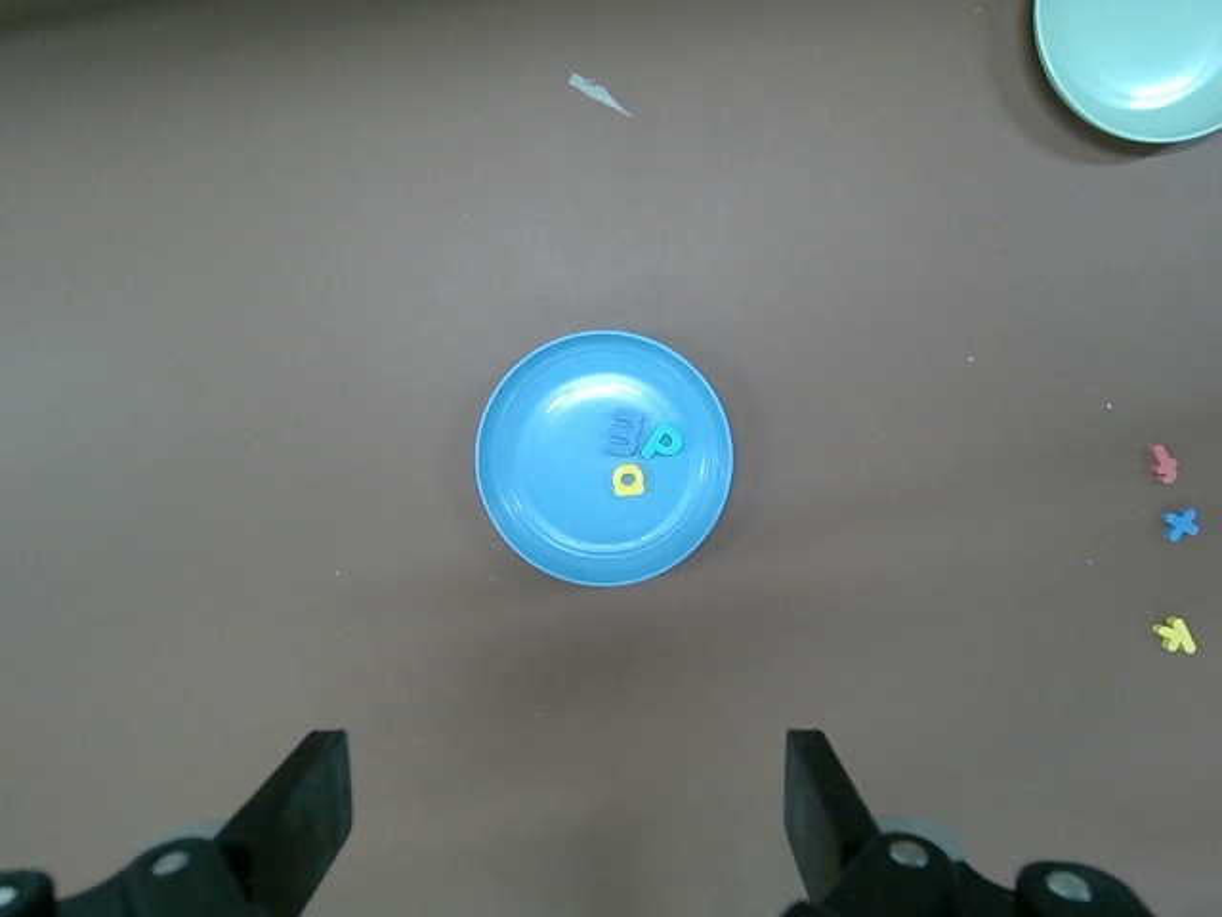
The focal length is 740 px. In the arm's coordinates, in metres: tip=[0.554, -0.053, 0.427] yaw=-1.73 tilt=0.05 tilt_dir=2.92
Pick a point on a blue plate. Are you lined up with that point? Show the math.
Blue plate: pixel (554, 509)
Going straight down, the gripper lands at: (605, 471)
Gap right in the picture ≈ -0.041 m
Gap up in the picture ≈ -0.028 m
Picture right, in the arm's axes = (cos(yaw), sin(yaw)) = (cos(-1.73), sin(-1.73)) = (-0.159, -0.987)
Picture up, in the arm's axes = (-sin(yaw), cos(yaw)) = (0.987, -0.159)
Move = gap right × picture right + gap up × picture up = -0.041 × (-0.159, -0.987) + (-0.028) × (0.987, -0.159) = (-0.021, 0.045) m
Target = tip + move = (0.554, -0.053) + (-0.021, 0.045) = (0.533, -0.008) m
Length of the move = √((-0.021)² + 0.045²) = 0.050 m
Lined up (within 0.02 m)? 0.050 ≥ 0.02, so no
